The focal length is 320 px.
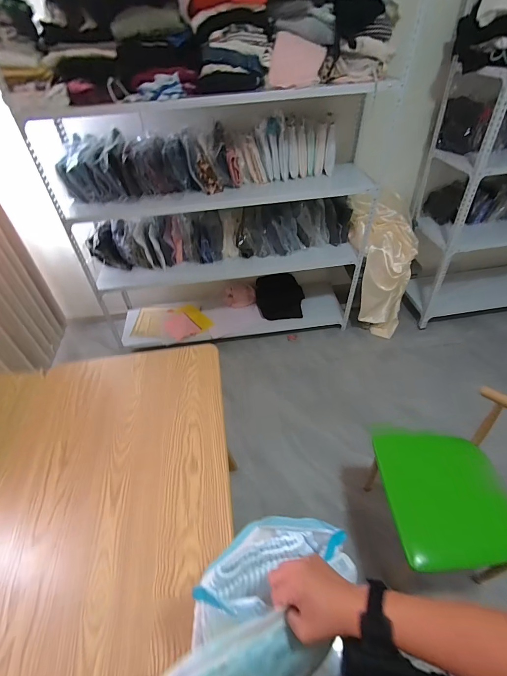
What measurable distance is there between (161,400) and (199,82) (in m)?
1.282

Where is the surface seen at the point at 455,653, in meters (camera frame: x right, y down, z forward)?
(0.215, 0.336, 0.346)

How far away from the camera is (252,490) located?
5.173ft

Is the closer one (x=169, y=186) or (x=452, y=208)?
(x=169, y=186)

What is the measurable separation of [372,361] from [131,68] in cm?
204.7

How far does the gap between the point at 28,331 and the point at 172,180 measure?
1167mm

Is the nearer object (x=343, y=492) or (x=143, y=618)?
(x=143, y=618)

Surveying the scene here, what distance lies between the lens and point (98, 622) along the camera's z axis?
632 mm

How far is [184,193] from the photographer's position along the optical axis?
1626 millimetres

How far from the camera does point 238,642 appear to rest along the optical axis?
1.320 feet

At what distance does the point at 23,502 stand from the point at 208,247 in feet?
4.637

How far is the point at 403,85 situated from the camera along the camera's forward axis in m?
1.277

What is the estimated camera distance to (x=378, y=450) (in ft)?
3.824

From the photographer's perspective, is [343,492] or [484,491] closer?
[484,491]

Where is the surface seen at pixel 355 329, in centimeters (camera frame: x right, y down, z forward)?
(70.0, -5.6, 223.2)

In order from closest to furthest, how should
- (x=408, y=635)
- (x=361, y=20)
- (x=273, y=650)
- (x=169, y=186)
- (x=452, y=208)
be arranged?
(x=408, y=635) < (x=273, y=650) < (x=361, y=20) < (x=169, y=186) < (x=452, y=208)

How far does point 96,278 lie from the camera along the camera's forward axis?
1899 millimetres

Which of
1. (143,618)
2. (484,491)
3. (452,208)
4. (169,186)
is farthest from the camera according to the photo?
(452,208)

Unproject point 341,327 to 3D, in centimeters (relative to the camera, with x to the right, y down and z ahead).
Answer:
(60.5, -6.9, 224.0)

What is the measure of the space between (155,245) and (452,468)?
169.2 cm

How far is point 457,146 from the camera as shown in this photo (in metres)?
1.752

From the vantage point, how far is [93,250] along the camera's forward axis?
1.782 meters

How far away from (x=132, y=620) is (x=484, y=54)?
7.531 ft
